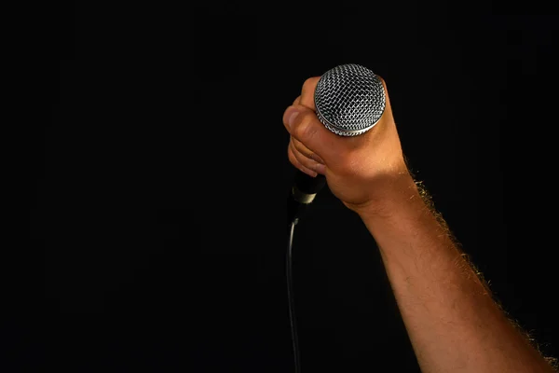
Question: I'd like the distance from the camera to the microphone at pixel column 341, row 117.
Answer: 0.548 metres.

